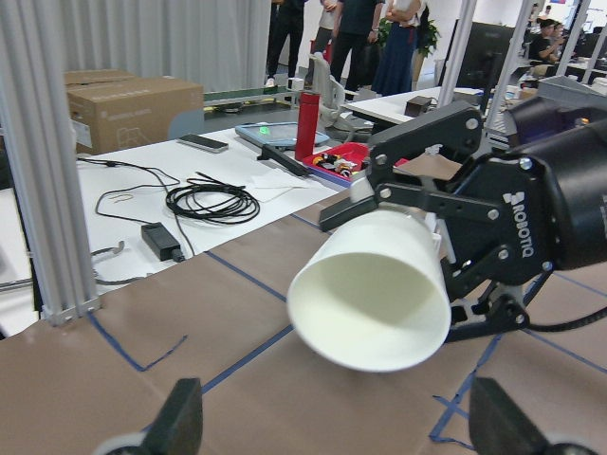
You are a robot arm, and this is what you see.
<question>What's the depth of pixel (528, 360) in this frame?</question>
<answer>Pixel (528, 360) sits about 21.8 inches away.</answer>
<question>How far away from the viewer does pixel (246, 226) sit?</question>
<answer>About 30.1 inches.</answer>
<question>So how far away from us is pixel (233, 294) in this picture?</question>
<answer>Around 23.5 inches.</answer>
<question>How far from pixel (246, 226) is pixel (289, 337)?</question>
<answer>Roughly 10.7 inches in a straight line.</answer>
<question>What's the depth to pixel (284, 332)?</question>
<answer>About 21.8 inches from the camera.</answer>
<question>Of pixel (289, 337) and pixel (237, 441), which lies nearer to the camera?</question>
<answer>The nearer one is pixel (237, 441).</answer>
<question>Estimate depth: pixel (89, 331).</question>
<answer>The depth is 21.0 inches.</answer>
